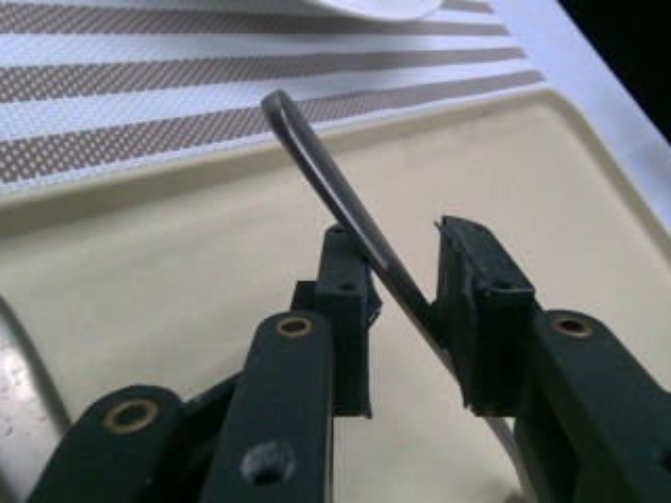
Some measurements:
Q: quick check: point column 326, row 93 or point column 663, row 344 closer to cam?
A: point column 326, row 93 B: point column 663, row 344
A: A: point column 326, row 93
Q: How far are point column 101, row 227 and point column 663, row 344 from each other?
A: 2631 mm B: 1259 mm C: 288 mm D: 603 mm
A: C: 288 mm
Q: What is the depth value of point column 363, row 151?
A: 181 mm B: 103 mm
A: A: 181 mm
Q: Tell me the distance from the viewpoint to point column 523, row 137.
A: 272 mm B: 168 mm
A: A: 272 mm
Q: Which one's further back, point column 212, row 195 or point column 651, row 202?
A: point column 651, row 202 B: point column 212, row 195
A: A: point column 651, row 202
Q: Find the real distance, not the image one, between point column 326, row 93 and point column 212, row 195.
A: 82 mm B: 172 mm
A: A: 82 mm
